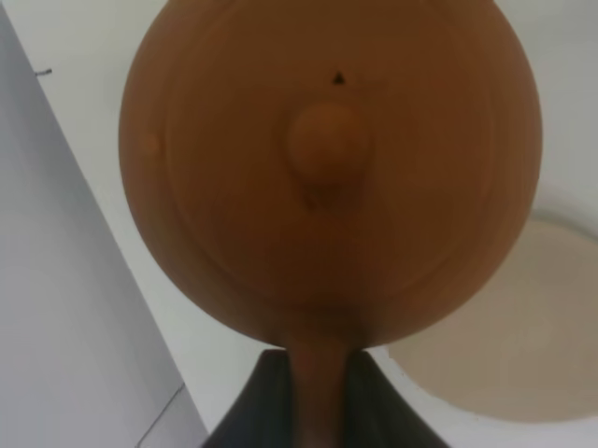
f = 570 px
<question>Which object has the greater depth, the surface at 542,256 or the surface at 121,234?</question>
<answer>The surface at 121,234</answer>
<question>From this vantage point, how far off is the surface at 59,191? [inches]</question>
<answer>10.9 inches</answer>
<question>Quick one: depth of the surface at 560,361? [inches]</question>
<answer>9.3 inches</answer>
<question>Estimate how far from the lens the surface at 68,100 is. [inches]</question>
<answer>9.8 inches</answer>
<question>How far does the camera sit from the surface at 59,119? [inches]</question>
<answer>10.0 inches</answer>
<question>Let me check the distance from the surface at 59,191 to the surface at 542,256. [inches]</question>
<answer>8.6 inches</answer>
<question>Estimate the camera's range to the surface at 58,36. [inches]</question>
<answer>9.3 inches</answer>
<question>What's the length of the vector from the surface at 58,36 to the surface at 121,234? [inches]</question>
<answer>3.6 inches</answer>
